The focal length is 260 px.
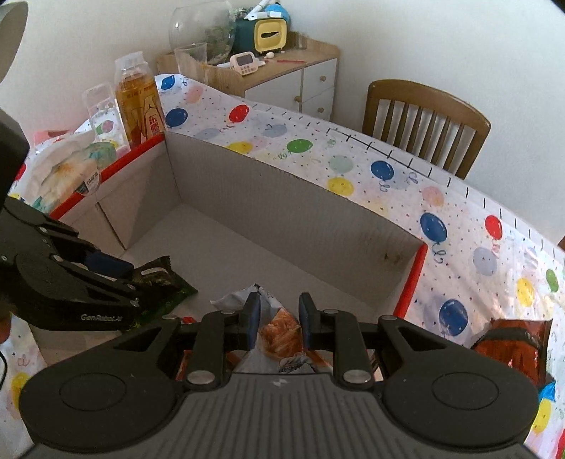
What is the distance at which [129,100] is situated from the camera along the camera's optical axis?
30.0cm

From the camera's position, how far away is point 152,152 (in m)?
0.248

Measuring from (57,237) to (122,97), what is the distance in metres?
0.258

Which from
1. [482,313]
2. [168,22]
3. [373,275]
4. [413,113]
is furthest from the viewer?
[413,113]

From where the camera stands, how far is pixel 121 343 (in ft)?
0.213

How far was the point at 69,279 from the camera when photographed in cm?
9.6

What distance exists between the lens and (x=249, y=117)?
0.467m

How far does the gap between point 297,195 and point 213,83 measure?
512 mm

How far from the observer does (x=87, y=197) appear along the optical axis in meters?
0.199

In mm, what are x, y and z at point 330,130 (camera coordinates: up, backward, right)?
(174, -439, 84)

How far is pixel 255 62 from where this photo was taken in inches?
23.97

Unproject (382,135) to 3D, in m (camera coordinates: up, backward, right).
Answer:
(0.325, -0.830, 0.345)

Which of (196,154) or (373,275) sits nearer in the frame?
(373,275)

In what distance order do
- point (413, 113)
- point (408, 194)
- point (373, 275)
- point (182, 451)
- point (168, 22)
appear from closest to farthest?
1. point (182, 451)
2. point (373, 275)
3. point (408, 194)
4. point (168, 22)
5. point (413, 113)

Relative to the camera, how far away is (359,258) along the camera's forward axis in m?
0.207

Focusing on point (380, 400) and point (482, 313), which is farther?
point (482, 313)

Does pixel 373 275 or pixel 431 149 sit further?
pixel 431 149

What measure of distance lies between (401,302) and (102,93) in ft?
1.524

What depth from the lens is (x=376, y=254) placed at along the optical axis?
193mm

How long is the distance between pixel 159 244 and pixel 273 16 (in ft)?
2.956

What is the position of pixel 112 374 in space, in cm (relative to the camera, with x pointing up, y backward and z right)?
(-3.5, -4.8, -4.2)

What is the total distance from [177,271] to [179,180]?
107 millimetres

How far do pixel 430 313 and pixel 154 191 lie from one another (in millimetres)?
327
